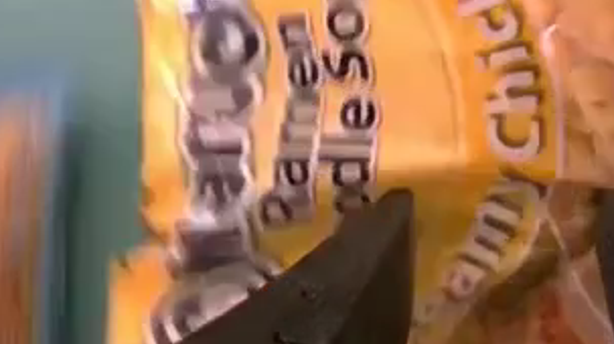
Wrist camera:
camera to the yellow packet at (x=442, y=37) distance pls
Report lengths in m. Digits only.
0.102
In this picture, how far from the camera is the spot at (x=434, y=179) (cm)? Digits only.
10.2
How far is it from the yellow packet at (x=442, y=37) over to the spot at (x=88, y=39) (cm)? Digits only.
10.5
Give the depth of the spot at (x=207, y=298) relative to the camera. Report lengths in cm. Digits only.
11.1
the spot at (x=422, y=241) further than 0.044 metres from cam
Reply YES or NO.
YES
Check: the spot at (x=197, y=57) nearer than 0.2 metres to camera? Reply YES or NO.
YES
